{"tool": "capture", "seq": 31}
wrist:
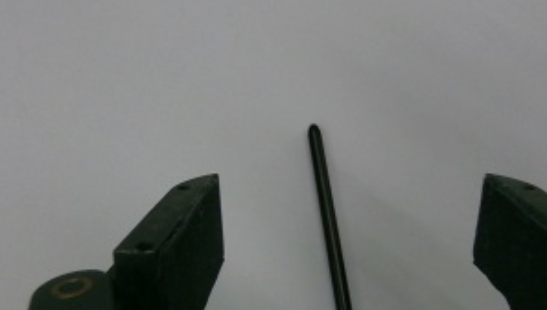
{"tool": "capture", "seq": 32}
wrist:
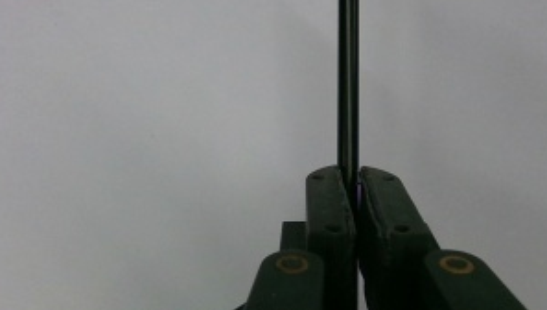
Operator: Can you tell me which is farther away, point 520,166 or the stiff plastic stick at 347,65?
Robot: Point 520,166 is further away.
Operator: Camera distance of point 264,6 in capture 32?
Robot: It's 16.0 centimeters away.
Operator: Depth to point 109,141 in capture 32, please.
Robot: 15.8 centimeters, roughly.
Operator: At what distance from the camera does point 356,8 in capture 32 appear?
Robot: Depth: 9.2 centimeters.
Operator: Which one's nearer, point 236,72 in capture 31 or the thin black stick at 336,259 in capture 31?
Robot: The thin black stick at 336,259 in capture 31, by the look of it.
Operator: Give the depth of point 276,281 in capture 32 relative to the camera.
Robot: That's 6.5 centimeters.
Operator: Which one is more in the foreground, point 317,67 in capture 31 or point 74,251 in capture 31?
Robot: Point 74,251 in capture 31 is closer to the camera.
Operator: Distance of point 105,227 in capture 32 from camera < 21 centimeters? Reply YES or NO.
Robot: YES
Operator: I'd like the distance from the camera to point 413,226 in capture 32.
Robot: Depth: 7.3 centimeters.
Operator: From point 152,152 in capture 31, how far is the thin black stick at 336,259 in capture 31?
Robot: That's roughly 8.8 centimeters.
